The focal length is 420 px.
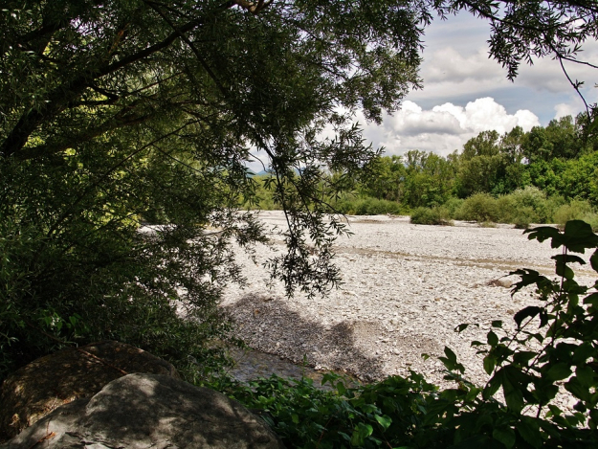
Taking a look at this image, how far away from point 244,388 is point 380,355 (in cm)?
367

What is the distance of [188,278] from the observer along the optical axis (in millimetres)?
4081

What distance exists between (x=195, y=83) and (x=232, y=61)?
0.50 metres

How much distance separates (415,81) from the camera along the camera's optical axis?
5.24 metres

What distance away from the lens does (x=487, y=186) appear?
1310 inches

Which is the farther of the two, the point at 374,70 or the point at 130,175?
the point at 374,70

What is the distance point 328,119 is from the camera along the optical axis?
409 centimetres

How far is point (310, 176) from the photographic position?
8.58ft

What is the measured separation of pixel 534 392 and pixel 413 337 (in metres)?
6.33

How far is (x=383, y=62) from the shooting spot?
489 centimetres

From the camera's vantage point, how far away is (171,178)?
3.98 meters

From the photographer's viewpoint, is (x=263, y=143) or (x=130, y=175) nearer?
(x=263, y=143)

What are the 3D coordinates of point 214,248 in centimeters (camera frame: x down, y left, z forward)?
(24, 84, 422)

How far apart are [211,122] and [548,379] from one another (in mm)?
2548

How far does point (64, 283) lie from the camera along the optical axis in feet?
9.91

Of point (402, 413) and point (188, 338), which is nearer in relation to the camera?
point (402, 413)

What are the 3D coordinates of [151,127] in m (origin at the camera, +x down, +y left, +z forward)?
(-0.95, 1.44, 4.12)

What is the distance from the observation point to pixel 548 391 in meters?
1.29

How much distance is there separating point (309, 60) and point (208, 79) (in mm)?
1116

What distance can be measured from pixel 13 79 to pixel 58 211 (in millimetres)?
1217

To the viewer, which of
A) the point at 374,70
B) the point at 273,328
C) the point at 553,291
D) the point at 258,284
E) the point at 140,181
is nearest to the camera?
the point at 553,291

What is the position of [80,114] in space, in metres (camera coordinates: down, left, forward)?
(-0.96, 1.90, 3.67)

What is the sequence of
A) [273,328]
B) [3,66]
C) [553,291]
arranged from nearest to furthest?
[553,291], [3,66], [273,328]
